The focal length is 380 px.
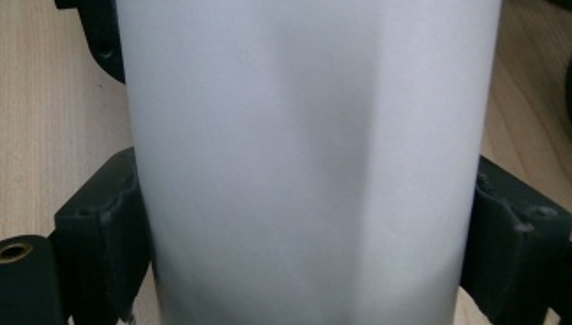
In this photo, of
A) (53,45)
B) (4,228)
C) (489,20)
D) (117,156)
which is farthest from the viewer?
(53,45)

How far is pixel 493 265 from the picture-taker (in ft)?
0.24

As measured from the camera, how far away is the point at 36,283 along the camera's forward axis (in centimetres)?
5.6

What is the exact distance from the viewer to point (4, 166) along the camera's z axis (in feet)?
0.53

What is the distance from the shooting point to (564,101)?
0.17 metres

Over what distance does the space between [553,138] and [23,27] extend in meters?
0.25

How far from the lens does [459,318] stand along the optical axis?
0.488 feet

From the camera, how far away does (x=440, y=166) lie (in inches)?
2.46

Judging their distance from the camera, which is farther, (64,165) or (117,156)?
(64,165)

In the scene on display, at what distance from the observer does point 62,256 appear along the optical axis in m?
0.07

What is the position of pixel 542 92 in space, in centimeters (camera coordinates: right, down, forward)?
(11.3, -3.1, 17.5)

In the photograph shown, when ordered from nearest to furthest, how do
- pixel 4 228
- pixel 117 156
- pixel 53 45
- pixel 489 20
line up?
pixel 489 20 < pixel 117 156 < pixel 4 228 < pixel 53 45

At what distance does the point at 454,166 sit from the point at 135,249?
6.1 centimetres

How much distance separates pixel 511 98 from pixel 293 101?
6.17 inches

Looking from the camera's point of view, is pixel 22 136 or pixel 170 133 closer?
pixel 170 133

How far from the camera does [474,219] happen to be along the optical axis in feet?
0.26

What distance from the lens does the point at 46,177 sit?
6.33 inches

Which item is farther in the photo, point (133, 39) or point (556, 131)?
point (556, 131)

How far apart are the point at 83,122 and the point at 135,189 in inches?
4.54

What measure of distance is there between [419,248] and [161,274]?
0.161 ft

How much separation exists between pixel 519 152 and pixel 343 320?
13.8 centimetres

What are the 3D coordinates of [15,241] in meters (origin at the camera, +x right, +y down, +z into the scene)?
(-0.048, 0.014, 0.065)

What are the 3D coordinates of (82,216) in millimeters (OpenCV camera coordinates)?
(-35, 9, 64)
